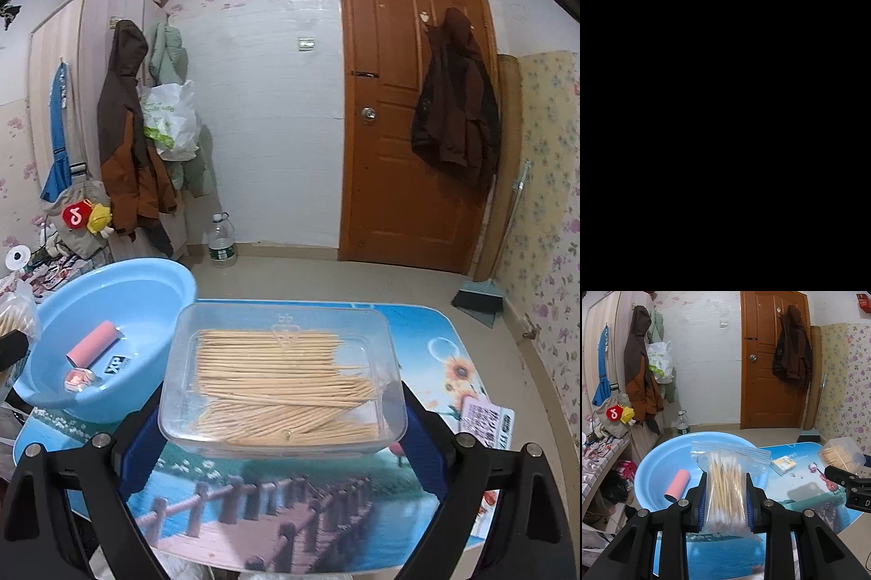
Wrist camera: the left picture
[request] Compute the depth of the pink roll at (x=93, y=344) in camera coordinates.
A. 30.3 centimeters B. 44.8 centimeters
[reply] A.
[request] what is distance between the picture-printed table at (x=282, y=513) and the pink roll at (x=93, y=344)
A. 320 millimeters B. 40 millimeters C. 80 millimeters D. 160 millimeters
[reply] A.
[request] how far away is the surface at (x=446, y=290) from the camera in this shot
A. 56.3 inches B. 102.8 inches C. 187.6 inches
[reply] A.
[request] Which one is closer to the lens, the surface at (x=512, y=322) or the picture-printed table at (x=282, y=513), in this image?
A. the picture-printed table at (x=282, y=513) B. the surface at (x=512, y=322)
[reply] A.
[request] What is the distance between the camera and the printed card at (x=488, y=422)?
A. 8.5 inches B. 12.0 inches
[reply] A.
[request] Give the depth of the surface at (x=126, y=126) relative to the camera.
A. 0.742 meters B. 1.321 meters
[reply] A.
